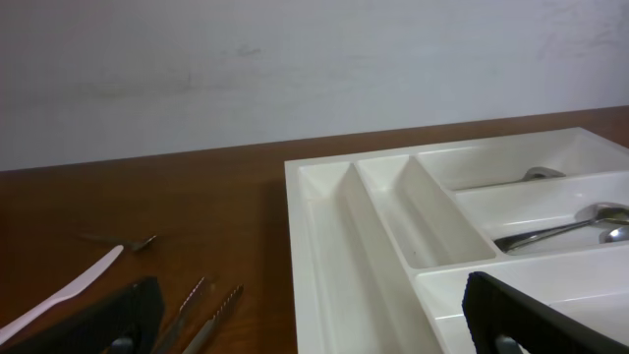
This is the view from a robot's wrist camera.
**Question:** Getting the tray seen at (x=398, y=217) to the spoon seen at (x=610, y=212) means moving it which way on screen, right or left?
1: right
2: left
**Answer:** 1: right

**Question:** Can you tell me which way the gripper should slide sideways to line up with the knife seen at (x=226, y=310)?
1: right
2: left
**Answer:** 2: left

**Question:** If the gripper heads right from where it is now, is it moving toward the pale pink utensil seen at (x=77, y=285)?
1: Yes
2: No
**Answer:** 2: No

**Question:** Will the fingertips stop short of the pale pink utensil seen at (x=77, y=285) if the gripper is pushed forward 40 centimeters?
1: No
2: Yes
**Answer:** 1: No

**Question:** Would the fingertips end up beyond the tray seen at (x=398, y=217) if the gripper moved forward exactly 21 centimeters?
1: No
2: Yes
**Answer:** 1: No

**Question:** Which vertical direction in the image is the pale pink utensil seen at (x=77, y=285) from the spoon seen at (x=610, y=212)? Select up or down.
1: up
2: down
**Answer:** 2: down

